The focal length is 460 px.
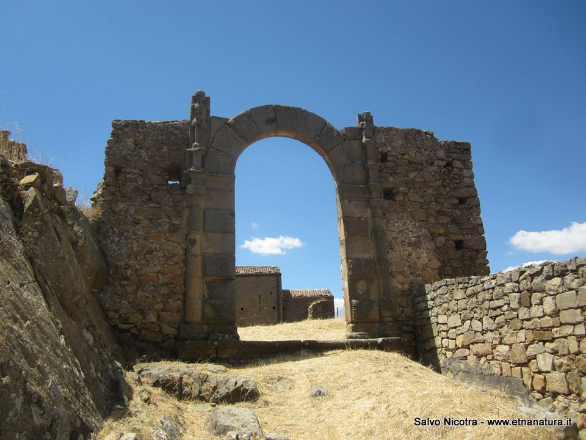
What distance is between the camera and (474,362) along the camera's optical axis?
6.16 m

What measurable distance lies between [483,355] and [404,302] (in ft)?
6.92

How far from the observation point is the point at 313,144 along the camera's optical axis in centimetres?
860

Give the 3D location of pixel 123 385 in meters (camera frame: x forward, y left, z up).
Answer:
(4.44, 1.64, -1.61)

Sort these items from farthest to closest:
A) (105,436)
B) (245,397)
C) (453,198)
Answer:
(453,198), (245,397), (105,436)

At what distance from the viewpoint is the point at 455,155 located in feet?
29.7

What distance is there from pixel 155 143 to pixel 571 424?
22.7 ft

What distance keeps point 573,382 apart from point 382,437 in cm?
197

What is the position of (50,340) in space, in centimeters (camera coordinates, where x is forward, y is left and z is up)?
(344, 182, -91)

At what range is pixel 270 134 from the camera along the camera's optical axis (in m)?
8.45

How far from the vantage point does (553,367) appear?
4.73m

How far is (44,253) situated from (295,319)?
18.3 meters

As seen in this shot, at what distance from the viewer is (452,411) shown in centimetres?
452

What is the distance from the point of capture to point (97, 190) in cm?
764

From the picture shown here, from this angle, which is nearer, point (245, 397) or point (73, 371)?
point (73, 371)

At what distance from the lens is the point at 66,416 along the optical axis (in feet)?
10.1

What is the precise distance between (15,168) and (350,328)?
17.6ft

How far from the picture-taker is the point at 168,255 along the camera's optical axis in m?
7.30

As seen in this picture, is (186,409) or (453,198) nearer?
(186,409)

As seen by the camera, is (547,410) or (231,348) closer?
(547,410)

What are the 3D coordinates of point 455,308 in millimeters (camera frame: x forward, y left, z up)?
(6684, -2366, -1297)

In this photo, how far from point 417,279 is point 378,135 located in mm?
2829

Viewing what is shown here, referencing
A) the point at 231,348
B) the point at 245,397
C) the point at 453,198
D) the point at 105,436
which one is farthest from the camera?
the point at 453,198
